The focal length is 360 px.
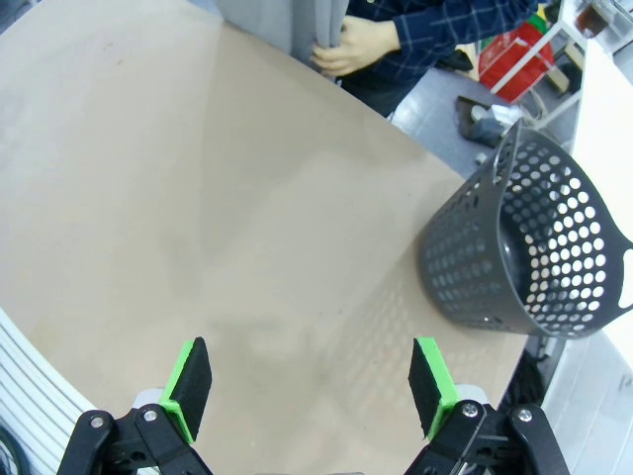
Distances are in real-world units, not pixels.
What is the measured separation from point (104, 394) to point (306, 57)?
590 millimetres

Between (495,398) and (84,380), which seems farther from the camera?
(495,398)

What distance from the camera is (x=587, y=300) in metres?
0.402

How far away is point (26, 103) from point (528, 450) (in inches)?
28.08

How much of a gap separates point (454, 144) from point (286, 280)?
154.8 centimetres

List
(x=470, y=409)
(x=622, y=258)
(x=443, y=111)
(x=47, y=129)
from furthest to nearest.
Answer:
(x=443, y=111) > (x=47, y=129) > (x=622, y=258) > (x=470, y=409)

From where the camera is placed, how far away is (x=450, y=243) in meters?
0.399

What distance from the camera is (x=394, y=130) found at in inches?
21.72

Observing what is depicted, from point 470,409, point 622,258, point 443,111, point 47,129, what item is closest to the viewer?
point 470,409

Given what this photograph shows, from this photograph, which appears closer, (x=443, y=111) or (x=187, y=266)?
(x=187, y=266)

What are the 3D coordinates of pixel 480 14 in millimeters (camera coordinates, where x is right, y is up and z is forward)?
(253, 363, 432)

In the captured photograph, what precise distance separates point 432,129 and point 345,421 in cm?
159.3

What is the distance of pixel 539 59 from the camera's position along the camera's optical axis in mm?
1528

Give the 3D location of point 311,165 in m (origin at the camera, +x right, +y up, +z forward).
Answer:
(-0.008, 0.118, 0.504)

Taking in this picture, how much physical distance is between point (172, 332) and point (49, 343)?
6.98 inches

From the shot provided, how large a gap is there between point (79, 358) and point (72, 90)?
1.361 ft

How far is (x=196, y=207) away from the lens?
45.3 cm

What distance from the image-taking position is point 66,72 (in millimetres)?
453

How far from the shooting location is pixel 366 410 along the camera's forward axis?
440 mm

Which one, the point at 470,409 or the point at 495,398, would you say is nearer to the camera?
the point at 470,409

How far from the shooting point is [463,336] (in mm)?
495

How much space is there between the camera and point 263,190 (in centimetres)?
47.9

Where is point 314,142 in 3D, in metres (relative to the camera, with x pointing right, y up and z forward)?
(-0.004, 0.156, 0.514)
